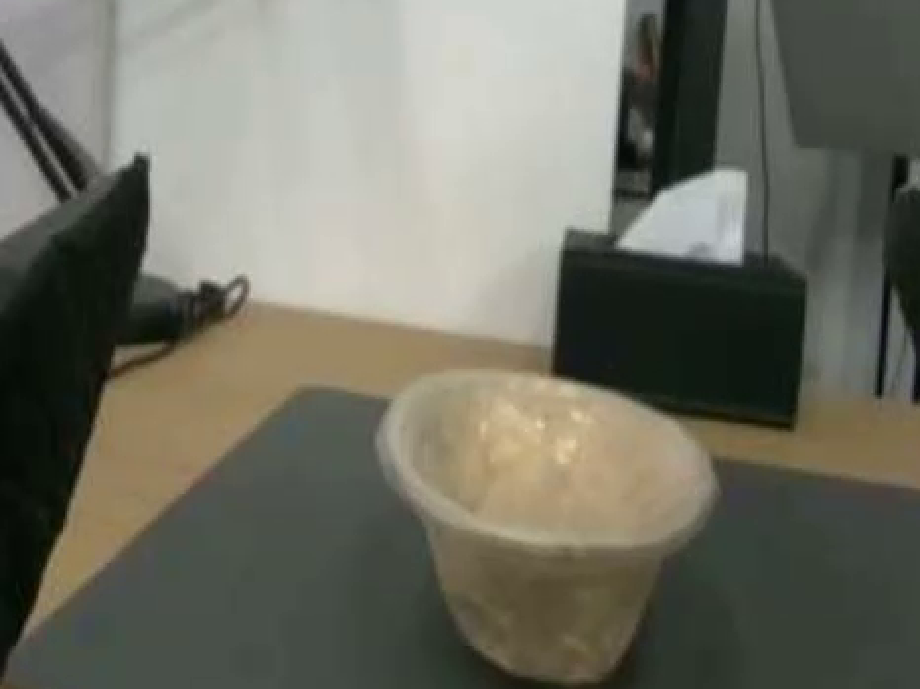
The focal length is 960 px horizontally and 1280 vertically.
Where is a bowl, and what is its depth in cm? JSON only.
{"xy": [551, 488], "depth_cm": 50.2}
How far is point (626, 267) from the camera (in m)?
0.778
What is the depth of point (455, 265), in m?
0.972
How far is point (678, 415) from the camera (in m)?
0.777
